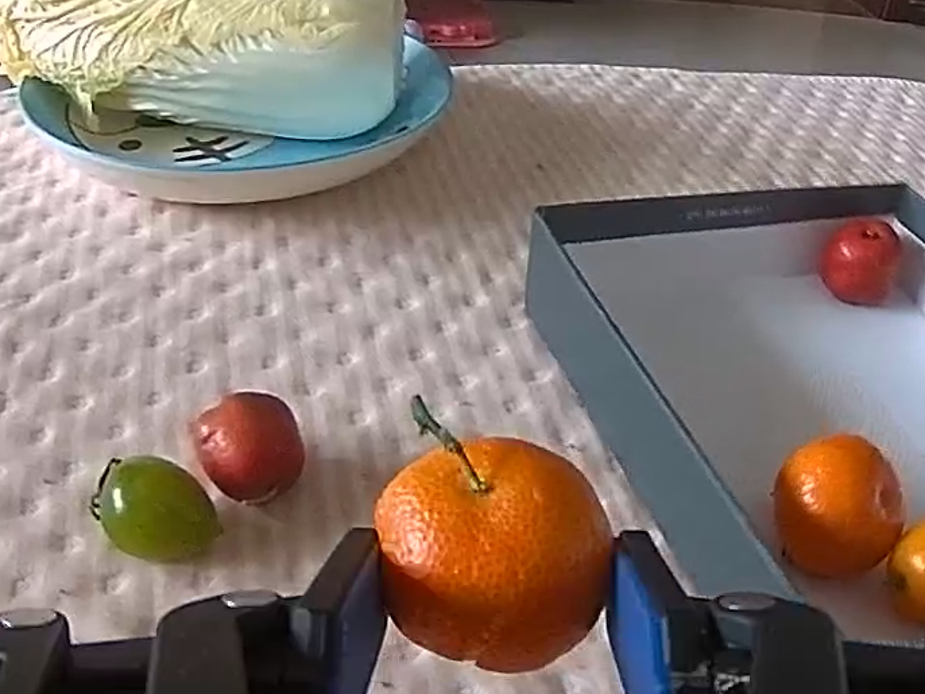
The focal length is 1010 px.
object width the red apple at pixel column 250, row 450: 0.029 metres
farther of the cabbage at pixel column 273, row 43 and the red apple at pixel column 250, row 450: the cabbage
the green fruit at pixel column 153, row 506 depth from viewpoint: 0.244 metres
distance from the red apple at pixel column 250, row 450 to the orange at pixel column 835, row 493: 0.155 metres
